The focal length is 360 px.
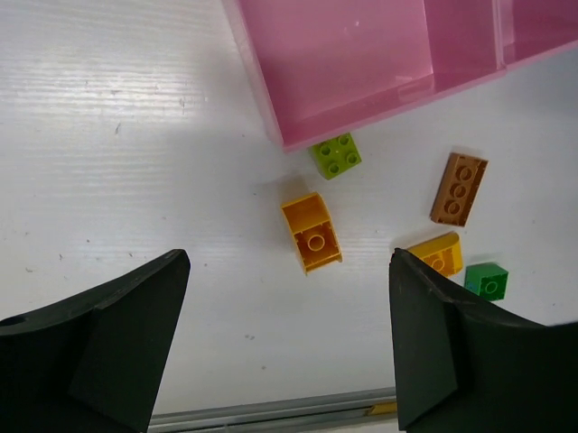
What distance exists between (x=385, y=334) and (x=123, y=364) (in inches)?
12.32

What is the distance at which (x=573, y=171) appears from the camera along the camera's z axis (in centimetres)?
34.6

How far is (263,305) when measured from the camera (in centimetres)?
32.5

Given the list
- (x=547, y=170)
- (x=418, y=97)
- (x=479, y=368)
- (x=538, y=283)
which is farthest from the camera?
(x=538, y=283)

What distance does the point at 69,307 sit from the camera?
9.0cm

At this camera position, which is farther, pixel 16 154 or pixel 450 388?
pixel 16 154

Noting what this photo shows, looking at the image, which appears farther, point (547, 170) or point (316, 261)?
point (547, 170)

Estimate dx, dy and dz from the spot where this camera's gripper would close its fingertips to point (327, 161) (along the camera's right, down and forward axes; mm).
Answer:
(36, -61, 124)

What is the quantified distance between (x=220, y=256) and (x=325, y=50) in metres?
0.182

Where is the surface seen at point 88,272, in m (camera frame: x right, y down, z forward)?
(-0.161, 0.042, 0.281)

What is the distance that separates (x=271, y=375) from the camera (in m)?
0.353

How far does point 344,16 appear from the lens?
256mm

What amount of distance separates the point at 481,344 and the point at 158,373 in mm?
104

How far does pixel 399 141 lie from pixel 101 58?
0.232m

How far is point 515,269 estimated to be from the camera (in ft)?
1.223

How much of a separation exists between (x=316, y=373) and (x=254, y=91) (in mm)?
278

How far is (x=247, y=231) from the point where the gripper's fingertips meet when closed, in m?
0.151

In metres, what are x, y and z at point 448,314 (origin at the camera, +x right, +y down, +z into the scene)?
(0.036, 0.021, 0.080)

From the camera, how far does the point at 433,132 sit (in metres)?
0.303

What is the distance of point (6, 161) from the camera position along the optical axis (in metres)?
0.244

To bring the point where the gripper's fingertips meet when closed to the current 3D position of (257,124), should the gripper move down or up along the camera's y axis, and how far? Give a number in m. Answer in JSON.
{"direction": "up", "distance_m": 0.089}

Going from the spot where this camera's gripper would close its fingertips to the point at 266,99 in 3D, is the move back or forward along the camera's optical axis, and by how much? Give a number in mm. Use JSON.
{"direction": "forward", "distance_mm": 50}

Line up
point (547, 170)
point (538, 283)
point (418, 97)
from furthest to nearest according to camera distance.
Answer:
1. point (538, 283)
2. point (547, 170)
3. point (418, 97)

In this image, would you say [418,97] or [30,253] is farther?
[30,253]

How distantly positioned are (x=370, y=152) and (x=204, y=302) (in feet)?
0.634

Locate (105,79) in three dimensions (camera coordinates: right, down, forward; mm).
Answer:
(-126, -96, 241)

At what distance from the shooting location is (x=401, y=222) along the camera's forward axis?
1.067ft
